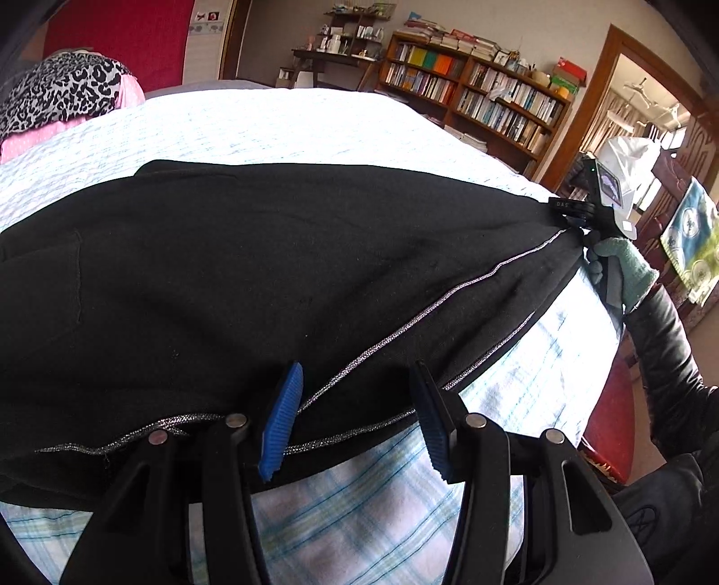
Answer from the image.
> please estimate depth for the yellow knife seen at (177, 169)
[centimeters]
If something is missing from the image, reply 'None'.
None
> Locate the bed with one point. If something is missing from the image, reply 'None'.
(315, 122)
